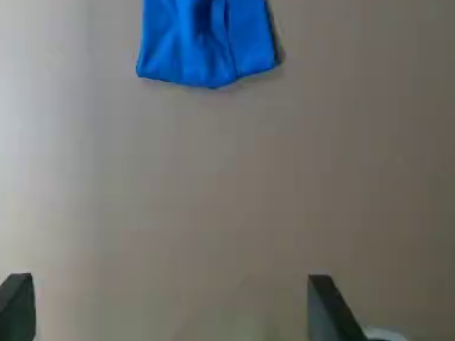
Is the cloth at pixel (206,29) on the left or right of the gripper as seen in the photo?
right
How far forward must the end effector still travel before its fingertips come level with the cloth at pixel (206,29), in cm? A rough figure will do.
39 cm
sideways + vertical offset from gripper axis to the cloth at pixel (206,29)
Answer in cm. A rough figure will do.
right: 2 cm, up: 11 cm
